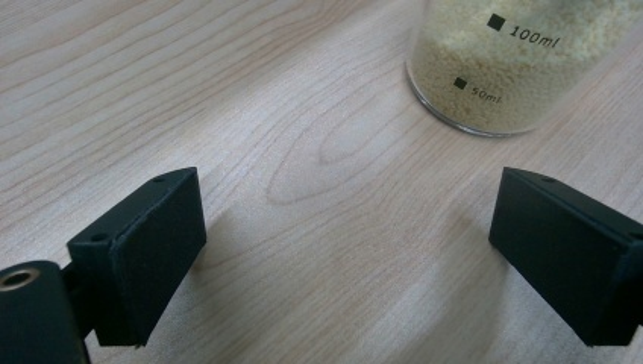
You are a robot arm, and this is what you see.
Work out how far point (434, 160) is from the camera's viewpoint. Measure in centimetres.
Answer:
15.8 centimetres or so.
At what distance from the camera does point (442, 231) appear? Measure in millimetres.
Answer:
The camera is 142 millimetres from point (442, 231).
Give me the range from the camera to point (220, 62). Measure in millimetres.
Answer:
The camera is 185 millimetres from point (220, 62).
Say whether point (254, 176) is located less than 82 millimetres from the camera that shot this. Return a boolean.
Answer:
false
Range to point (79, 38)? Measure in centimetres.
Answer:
Close to 18.7 centimetres.
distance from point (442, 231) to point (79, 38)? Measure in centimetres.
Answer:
About 22.2 centimetres, straight-line.
